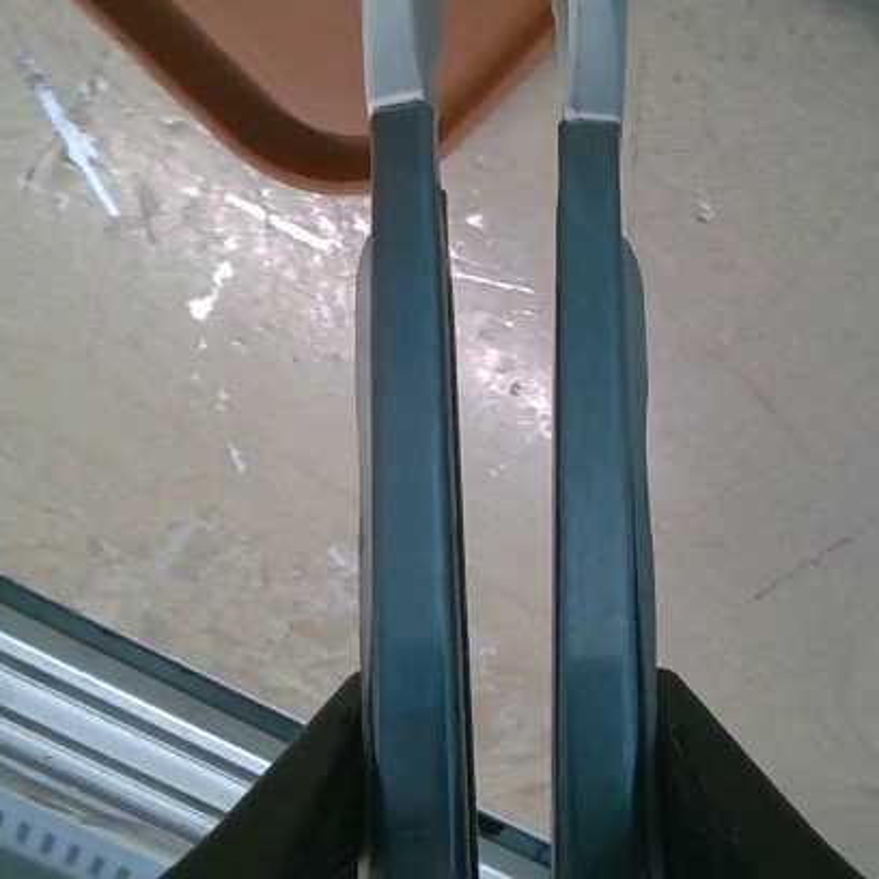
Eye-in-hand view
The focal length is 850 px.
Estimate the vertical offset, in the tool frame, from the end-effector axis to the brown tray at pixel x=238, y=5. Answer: 2.8 inches up
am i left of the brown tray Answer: No
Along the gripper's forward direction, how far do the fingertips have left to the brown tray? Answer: 4.8 inches
